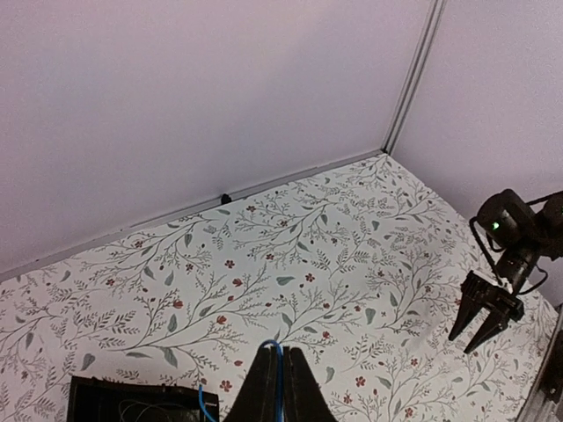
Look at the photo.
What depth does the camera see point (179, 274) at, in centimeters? 48.0 cm
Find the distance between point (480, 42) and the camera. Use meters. 0.560 m
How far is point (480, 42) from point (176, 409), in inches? 38.1 in
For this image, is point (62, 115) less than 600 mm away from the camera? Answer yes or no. yes
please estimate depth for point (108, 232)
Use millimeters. 515 mm
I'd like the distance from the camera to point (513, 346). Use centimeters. 43.7 cm
